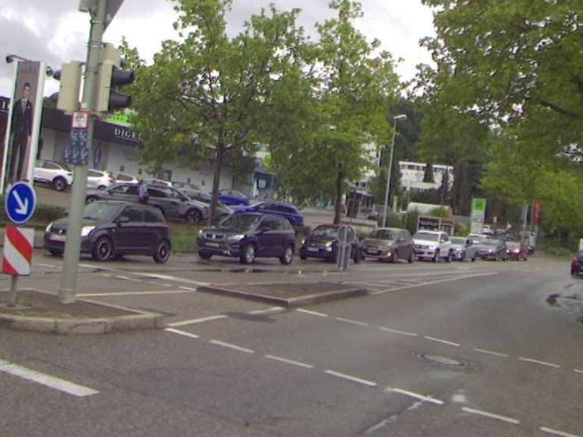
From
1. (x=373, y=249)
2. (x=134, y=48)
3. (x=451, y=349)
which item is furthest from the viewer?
(x=373, y=249)

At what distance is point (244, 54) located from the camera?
2916 cm

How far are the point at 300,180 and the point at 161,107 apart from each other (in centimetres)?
1135

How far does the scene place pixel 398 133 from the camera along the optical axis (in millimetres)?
41719

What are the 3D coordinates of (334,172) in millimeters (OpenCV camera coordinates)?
(2232, -2327, 40380)

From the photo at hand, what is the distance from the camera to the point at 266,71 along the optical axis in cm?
3018

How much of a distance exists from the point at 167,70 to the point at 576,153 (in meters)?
17.5

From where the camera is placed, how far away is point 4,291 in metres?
10.1

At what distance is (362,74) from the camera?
3685cm

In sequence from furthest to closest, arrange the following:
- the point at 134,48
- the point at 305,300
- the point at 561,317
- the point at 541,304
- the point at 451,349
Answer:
the point at 134,48
the point at 541,304
the point at 561,317
the point at 305,300
the point at 451,349

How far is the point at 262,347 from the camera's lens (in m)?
8.72

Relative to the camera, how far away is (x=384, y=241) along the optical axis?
36.0 meters

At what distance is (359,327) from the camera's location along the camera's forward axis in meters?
11.8

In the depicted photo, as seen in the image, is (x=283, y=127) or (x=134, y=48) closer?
(x=134, y=48)

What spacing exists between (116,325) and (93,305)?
41.2 inches

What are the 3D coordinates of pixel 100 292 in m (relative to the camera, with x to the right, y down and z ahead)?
(-2.88, 1.06, 11.35)

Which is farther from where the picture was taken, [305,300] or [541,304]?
[541,304]

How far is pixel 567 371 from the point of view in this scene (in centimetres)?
1072

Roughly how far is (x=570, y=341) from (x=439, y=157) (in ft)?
33.1

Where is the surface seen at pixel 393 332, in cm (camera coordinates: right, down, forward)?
(152, 165, 1169)

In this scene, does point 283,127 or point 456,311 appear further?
point 283,127

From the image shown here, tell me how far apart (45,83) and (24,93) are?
1018mm

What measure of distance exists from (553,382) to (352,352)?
2507 mm
